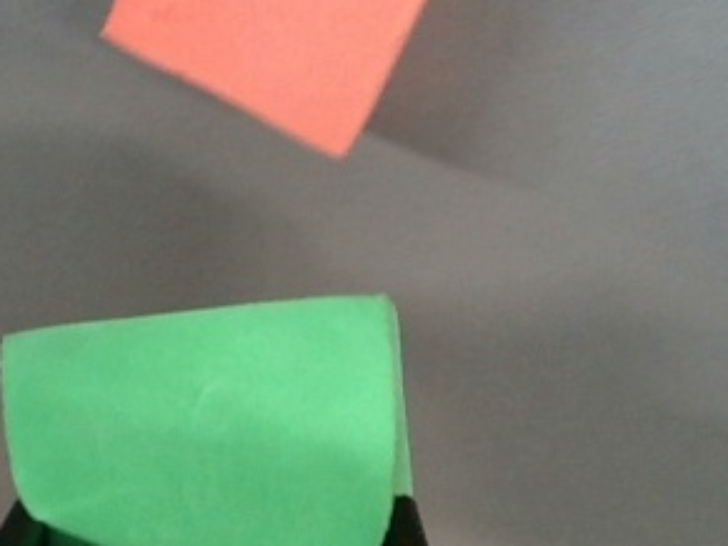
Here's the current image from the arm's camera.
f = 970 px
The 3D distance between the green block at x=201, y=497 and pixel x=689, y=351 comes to 17.6 cm.
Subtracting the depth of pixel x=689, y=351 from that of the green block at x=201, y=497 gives -13.6 cm.
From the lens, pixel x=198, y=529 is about 13.8 cm away.
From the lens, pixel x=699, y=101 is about 25.8 cm away.
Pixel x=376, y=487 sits 13.7 cm from the camera.
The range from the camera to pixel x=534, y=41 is 25.8 cm.
